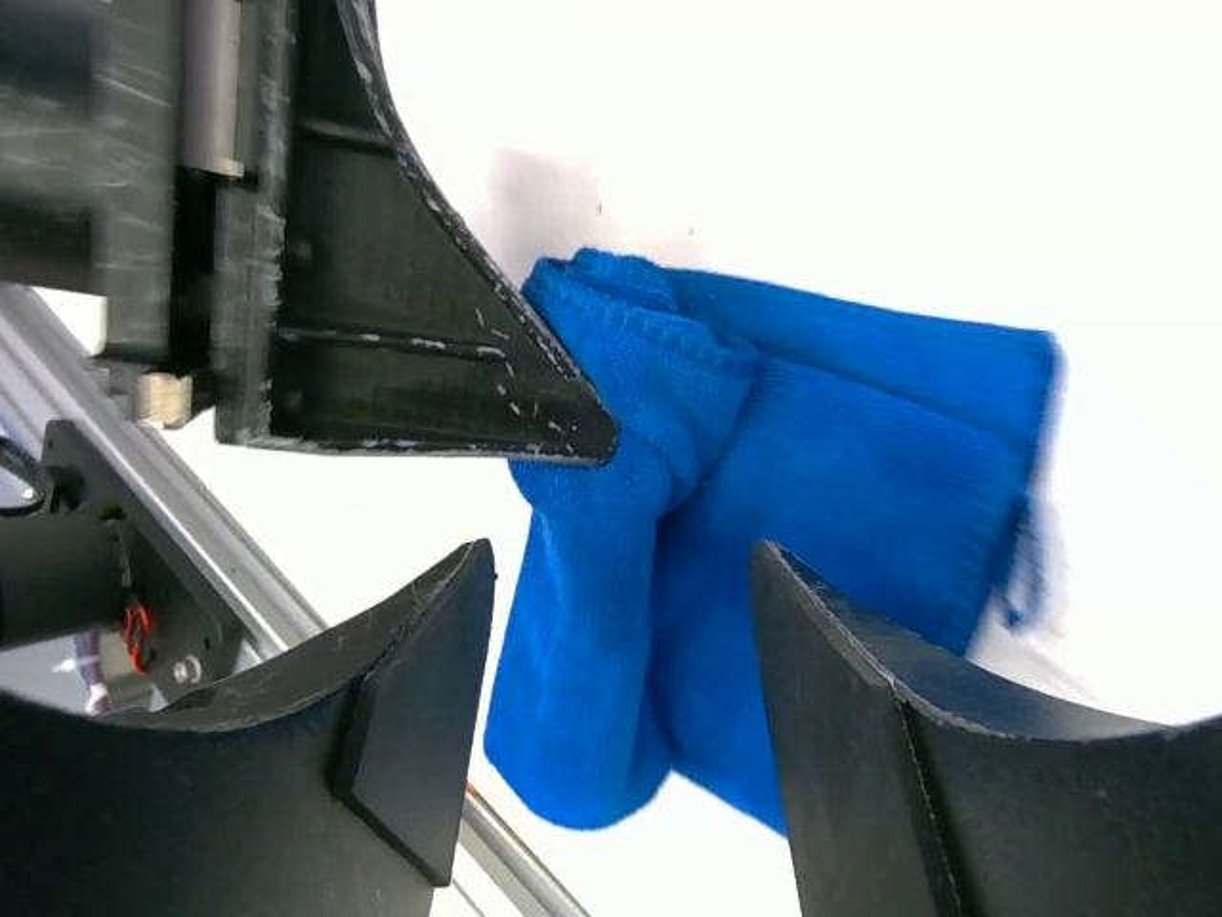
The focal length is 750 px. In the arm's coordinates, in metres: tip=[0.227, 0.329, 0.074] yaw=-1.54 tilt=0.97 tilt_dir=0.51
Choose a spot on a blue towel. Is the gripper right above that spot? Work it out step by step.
Blue towel: at (783, 488)
Going straight down, the gripper lands at: (739, 529)
Error right in the picture ≈ 0.012 m
Error up in the picture ≈ 0.012 m
Picture right, in the arm's axes = (cos(yaw), sin(yaw)) = (cos(-1.54), sin(-1.54)) = (0.031, -1.000)
Picture up, in the arm's axes = (-sin(yaw), cos(yaw)) = (1.000, 0.031)
Move = error right · picture right + error up · picture up = 0.012 · (0.031, -1.000) + 0.012 · (1.000, 0.031) = (0.012, -0.012) m
Target = tip + move = (0.227, 0.329) + (0.012, -0.012) = (0.239, 0.317) m
Length of the move = √(0.012² + (-0.012)²) = 0.017 m
Lined up (within 0.02 m)? 0.017 < 0.02, so yes
